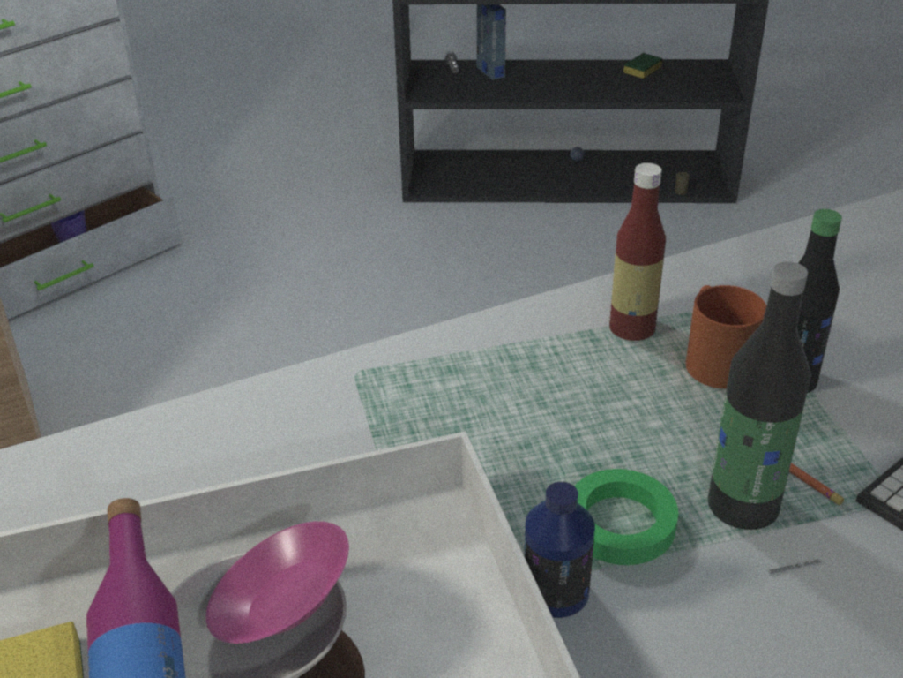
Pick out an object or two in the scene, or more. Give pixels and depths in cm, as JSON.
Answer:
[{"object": "mug", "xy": [719, 338], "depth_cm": 131.2}]

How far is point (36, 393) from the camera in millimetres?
2386

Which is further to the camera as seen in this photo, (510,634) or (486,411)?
(486,411)

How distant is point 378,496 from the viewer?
1.20 meters

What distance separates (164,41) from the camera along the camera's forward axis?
3877mm

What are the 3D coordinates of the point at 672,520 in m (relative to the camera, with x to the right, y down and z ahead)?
(0.227, 0.187, 1.153)

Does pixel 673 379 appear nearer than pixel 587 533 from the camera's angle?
No

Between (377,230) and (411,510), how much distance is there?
174.9cm

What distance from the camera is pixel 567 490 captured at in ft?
3.38

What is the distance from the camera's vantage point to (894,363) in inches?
54.64

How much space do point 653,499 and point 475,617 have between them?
23.6 centimetres

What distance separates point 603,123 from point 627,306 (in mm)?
2039

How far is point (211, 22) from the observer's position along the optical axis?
4.01 metres

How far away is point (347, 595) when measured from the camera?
110.9 cm

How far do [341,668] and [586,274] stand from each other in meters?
1.79

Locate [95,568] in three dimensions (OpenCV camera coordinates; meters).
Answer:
(-0.363, 0.234, 1.141)

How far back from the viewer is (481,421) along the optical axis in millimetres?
1314

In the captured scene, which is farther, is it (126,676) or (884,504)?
(884,504)
